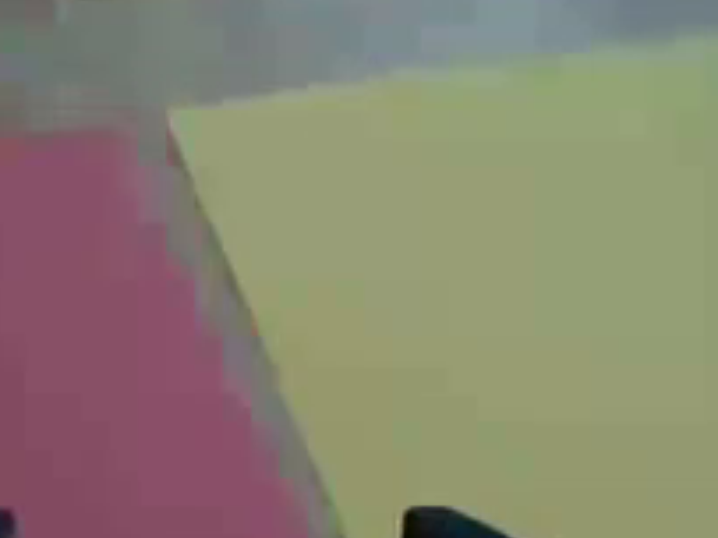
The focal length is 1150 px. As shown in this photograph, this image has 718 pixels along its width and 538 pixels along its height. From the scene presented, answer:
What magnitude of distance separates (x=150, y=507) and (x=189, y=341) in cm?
5.2

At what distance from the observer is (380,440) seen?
30.4 cm

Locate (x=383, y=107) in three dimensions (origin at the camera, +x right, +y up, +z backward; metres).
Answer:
(0.006, 0.051, -0.386)

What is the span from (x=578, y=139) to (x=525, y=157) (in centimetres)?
2.1

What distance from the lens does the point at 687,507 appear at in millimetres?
314

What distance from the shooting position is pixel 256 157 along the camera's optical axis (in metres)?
0.358

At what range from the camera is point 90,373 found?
295 millimetres

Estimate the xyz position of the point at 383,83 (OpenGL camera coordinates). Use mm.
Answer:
(6, 60, -394)

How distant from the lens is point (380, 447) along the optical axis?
30.3cm

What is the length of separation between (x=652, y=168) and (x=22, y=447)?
221 millimetres

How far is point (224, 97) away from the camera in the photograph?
14.66 inches

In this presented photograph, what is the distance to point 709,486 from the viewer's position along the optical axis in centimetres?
32.0

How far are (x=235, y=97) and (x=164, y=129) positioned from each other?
1.11 inches

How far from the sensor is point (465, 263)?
350mm

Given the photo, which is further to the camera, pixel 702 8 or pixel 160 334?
pixel 702 8

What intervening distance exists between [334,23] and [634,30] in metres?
0.107

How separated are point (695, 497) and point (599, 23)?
0.620 ft

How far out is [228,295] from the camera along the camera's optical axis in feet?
1.058

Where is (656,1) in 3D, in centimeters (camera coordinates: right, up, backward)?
(10.2, 9.4, -45.5)
